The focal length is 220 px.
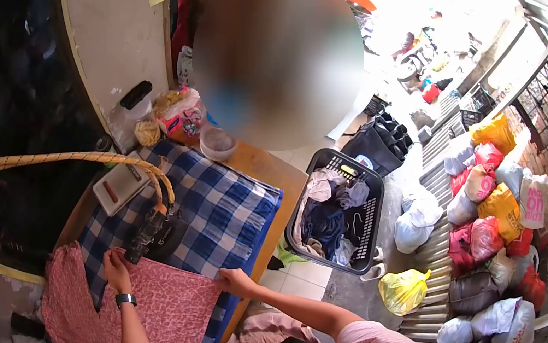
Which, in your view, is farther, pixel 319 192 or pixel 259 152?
pixel 319 192

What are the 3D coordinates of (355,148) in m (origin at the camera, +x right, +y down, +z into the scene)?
(0.624, -0.176, 1.581)

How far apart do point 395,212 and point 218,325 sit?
1680 mm

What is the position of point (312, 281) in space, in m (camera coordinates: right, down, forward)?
(0.242, 0.703, 1.253)

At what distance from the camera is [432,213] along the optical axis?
135.4 cm

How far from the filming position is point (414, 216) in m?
1.41

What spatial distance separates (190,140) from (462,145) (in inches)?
78.89

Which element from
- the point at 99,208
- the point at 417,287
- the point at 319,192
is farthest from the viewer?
the point at 417,287

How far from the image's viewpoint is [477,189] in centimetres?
94.6

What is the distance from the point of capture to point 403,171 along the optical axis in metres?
1.88

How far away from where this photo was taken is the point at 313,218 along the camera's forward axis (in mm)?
973

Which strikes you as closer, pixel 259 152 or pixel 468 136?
pixel 259 152

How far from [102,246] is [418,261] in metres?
2.01

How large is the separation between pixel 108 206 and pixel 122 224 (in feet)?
0.25

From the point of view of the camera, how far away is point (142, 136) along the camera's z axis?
24.16 inches

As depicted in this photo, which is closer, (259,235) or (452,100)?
(259,235)

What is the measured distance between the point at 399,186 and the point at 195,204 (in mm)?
1817

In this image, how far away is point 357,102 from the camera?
159.8 centimetres

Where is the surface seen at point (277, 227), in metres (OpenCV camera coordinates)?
(0.010, 0.177, 0.678)

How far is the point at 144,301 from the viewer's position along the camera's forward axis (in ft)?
1.41

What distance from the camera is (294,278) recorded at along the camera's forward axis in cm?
125.6

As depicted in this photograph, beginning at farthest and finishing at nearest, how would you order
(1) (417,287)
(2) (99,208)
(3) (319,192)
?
1. (1) (417,287)
2. (3) (319,192)
3. (2) (99,208)

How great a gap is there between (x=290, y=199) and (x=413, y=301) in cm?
127.6
